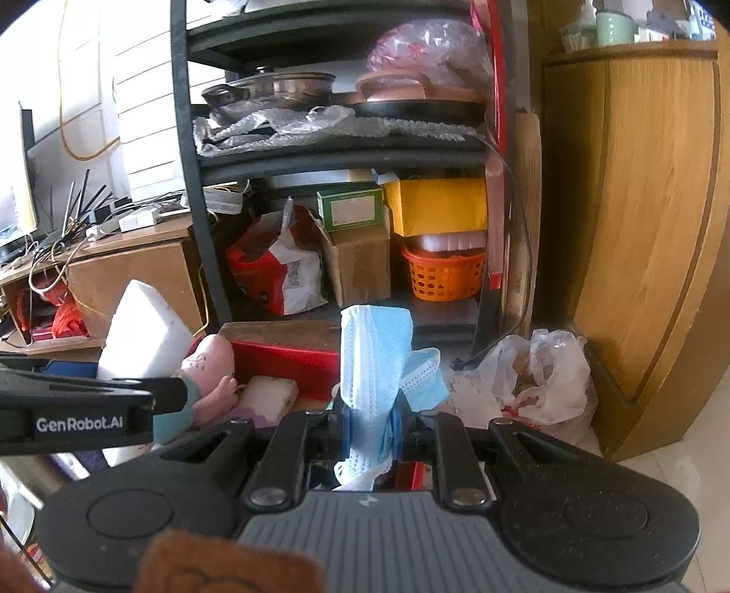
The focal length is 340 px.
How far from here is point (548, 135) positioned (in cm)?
70.5

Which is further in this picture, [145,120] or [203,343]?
[145,120]

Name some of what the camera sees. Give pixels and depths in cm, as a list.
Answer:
- blue face mask (372, 365): 12.3 cm
- red tray (291, 360): 35.9 cm

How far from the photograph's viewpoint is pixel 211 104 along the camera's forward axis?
0.438 meters

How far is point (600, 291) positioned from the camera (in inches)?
22.94

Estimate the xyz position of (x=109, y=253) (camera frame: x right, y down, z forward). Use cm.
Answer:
(-58.2, -14.2, 59.3)

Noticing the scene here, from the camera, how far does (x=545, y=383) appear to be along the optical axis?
1.620 ft

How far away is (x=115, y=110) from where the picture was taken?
0.704 metres

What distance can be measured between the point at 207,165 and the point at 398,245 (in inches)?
17.35

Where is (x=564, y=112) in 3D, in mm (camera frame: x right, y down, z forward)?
(466, -484, 600)

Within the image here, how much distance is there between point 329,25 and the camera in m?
0.395

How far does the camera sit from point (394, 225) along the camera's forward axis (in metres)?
0.691

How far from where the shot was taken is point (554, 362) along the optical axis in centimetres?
51.4

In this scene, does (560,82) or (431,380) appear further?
(560,82)

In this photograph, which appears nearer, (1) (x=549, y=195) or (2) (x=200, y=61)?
(2) (x=200, y=61)

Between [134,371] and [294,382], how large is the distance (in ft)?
0.772

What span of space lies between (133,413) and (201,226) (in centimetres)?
54.5

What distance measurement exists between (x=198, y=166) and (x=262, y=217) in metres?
0.273
